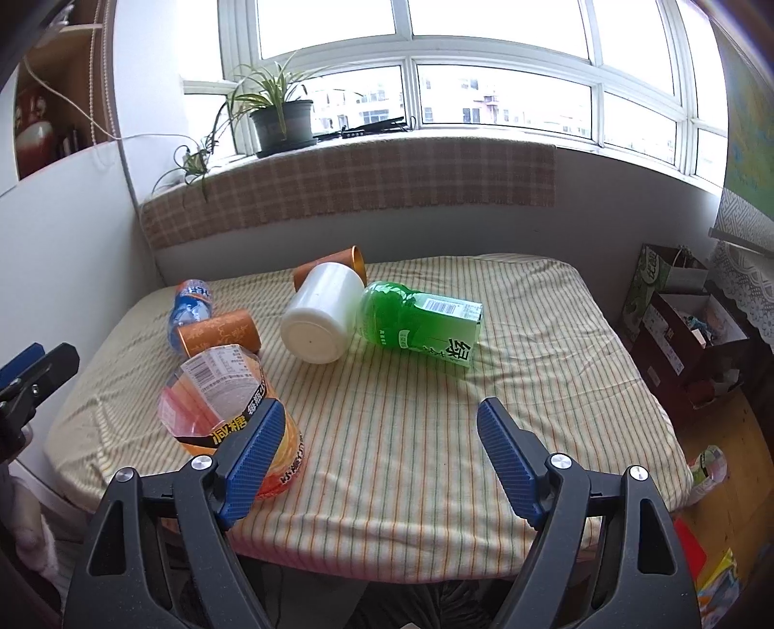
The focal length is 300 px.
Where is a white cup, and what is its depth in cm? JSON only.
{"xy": [320, 315], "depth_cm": 26.8}
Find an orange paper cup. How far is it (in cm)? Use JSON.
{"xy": [232, 328], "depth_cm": 29.0}
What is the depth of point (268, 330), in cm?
36.1
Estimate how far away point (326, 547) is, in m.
0.158
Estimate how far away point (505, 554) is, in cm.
13.8
